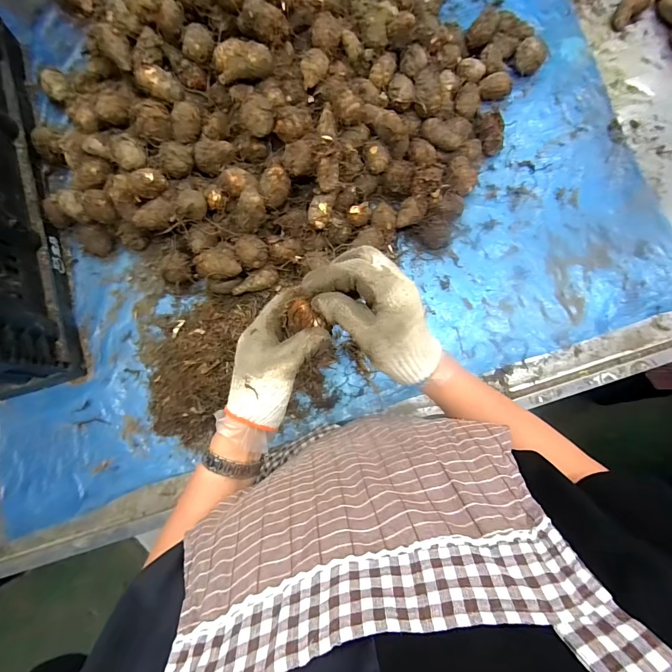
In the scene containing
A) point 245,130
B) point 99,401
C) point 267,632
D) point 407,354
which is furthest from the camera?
point 99,401

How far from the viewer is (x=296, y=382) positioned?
531mm

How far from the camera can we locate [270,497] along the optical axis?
0.27 metres

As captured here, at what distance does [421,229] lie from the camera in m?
0.55

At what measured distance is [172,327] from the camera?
534 millimetres

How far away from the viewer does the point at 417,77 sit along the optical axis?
1.740 feet

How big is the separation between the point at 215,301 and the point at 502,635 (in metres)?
0.52

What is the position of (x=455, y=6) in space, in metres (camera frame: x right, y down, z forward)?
(0.210, -0.575, 0.617)

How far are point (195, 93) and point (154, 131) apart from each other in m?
0.08

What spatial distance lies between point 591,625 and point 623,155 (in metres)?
0.72

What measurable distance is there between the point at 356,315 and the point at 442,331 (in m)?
0.29

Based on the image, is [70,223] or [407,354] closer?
[407,354]

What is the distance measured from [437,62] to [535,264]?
0.36 meters

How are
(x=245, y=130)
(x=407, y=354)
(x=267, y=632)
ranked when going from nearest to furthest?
(x=267, y=632) < (x=407, y=354) < (x=245, y=130)

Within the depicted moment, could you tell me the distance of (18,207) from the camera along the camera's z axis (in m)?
0.50

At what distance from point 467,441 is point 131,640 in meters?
0.26

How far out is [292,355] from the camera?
31.2 cm

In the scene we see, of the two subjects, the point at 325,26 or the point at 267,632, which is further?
the point at 325,26

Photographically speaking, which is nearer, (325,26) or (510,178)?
(325,26)

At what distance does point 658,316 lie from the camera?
54.6 cm

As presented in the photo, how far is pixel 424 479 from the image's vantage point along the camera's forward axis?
248 mm

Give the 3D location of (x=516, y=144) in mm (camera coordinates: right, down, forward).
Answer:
(303, -320, 583)

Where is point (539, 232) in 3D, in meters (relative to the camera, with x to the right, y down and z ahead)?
(0.335, -0.170, 0.571)
